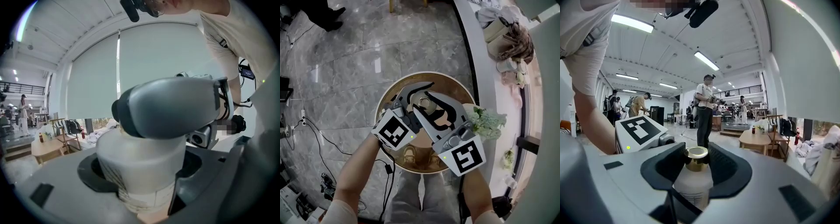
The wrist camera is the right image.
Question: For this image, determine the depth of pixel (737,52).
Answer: 196.0 cm.

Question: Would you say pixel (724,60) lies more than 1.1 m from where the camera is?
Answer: Yes.

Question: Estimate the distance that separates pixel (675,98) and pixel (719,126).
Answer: 370.1 cm.

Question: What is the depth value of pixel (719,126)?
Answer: 362.4 cm.

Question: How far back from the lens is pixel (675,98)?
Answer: 533.3 cm.

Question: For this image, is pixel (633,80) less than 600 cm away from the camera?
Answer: Yes.

